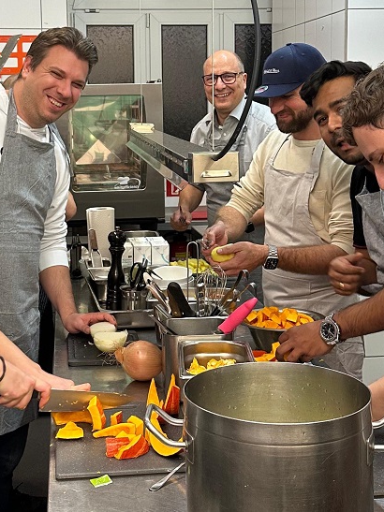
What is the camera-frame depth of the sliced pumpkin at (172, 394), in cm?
178.6
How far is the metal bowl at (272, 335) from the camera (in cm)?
225.6
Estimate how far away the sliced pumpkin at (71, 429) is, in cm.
174.4
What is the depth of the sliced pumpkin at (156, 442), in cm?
163.2
